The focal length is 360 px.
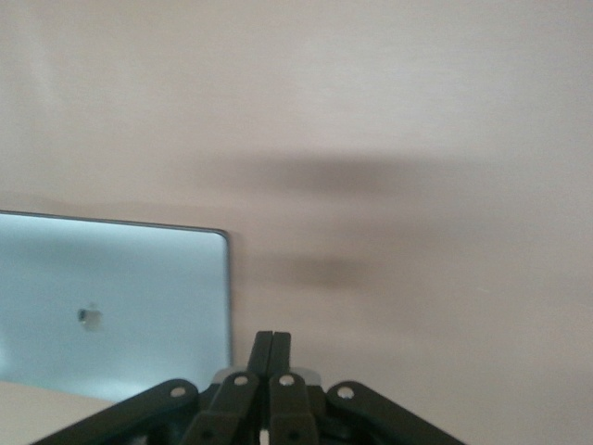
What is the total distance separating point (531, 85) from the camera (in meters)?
0.262

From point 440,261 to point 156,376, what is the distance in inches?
12.27

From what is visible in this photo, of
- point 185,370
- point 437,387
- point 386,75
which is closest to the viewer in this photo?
point 386,75

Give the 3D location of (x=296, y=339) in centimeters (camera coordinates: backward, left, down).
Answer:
(-35.0, 0.2, 11.3)

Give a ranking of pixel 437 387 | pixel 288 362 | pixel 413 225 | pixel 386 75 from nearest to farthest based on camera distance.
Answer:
pixel 288 362
pixel 386 75
pixel 413 225
pixel 437 387

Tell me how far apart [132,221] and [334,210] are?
0.651ft

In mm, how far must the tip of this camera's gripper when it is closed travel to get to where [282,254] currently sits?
170

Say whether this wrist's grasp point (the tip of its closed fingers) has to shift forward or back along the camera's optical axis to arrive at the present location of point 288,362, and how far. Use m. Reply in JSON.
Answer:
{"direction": "back", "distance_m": 0.029}

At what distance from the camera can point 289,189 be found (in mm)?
314

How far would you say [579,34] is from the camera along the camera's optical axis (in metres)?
0.249

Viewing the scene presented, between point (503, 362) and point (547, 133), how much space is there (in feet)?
0.655

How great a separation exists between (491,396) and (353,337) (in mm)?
138

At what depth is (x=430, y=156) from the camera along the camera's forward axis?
0.941 ft

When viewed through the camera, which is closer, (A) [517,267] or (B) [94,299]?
(A) [517,267]

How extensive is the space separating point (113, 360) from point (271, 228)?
9.23 inches

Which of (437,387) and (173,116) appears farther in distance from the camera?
(437,387)

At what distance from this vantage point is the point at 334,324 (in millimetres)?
339

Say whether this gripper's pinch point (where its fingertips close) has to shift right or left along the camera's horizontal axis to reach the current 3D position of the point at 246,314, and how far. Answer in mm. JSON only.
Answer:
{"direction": "left", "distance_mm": 41}

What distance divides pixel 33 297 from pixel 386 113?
40.9 centimetres

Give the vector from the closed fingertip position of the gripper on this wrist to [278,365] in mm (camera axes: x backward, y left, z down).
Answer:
(35, -3, -9)

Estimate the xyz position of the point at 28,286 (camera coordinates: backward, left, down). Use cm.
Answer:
(-38.6, 29.4, 6.8)

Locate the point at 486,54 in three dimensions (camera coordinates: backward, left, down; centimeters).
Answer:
(-26.2, -13.9, -12.5)

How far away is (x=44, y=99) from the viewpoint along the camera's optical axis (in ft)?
1.096

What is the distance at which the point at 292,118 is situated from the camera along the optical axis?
298 millimetres

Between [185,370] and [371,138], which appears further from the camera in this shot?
[185,370]

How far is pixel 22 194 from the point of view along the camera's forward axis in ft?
1.199

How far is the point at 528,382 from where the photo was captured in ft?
1.049
